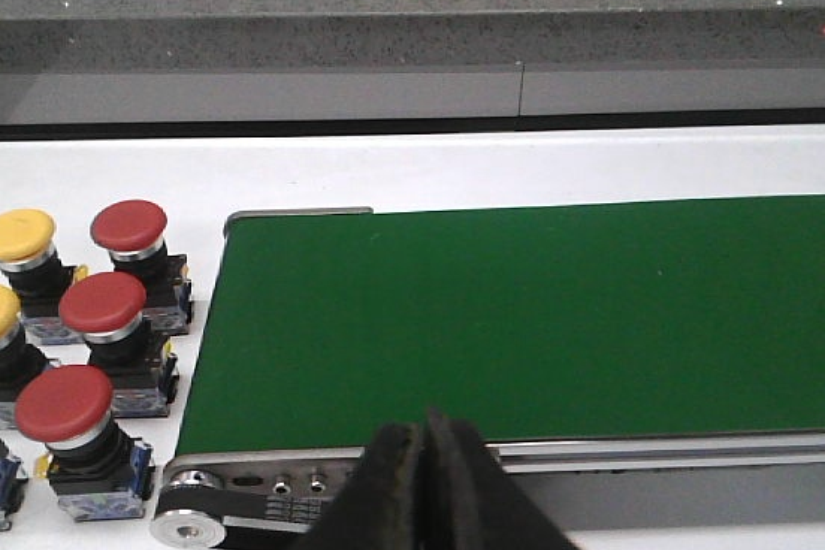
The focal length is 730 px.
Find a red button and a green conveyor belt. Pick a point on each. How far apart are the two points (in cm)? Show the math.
Red button: at (127, 226), depth ≈ 38.4 cm
Green conveyor belt: at (739, 313), depth ≈ 33.8 cm
Difference in the image plane ≈ 30.2 cm
Depth difference = 38.4 − 33.8 = 4.6 cm
Distance = √(difference in the image plane² + depth difference²) = √(30.2² + 4.6²) = 30.5 cm
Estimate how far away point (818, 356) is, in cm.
31.8
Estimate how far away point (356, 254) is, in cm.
37.4
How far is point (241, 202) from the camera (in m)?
0.522
